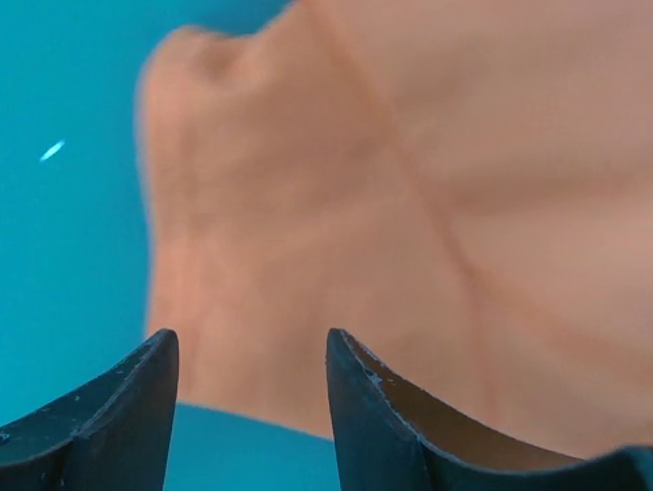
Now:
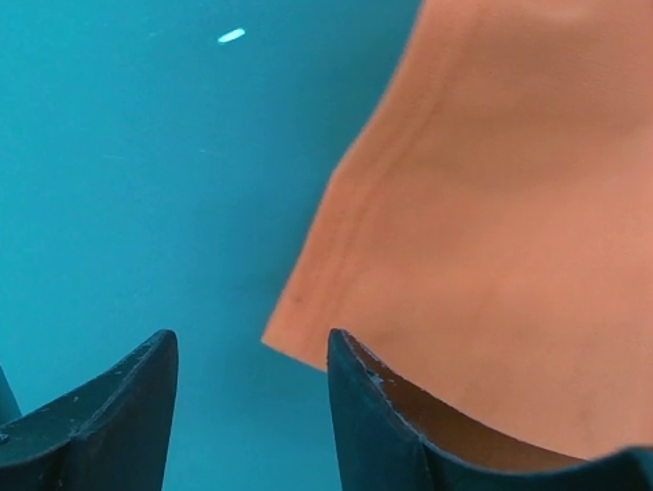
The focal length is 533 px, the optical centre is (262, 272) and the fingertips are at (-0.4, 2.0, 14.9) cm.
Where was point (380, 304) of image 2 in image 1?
[230, 340]
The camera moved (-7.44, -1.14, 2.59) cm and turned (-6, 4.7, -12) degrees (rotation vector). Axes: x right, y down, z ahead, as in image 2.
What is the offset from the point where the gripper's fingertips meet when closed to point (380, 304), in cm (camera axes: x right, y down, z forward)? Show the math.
Match in image 1: (230, 340)
Lens distortion: small
Without the rotation = (230, 340) rotated by (6, -4.7, 12) degrees = (179, 272)
Disparity in x = 179 - 380 = -201 px
Pixels from centre = 179 - 262 = -83 px
Depth = (focal length * move right - pixels from centre * move ahead) / disparity = (533 * (-7.44) - (-83) * 2.59) / (-201) = (-3965.52 - (-214.97)) / (-201) = -3750.55 / (-201) = 18.7 cm
Right of the camera = (x - centre x) * depth / focal length = (380 - 262) * 18.7 / 533 = 4.1 cm
Down from the camera = (y - centre y) * depth / focal length = (304 - 272) * 18.7 / 533 = 1.1 cm
Offset = (right, down, depth) - fingertips = (4.1, 1.1, 18.7) - (-0.4, 2.0, 14.9) = (4.5, -0.9, 3.8) cm
Would closing now pinch that exact spot? no
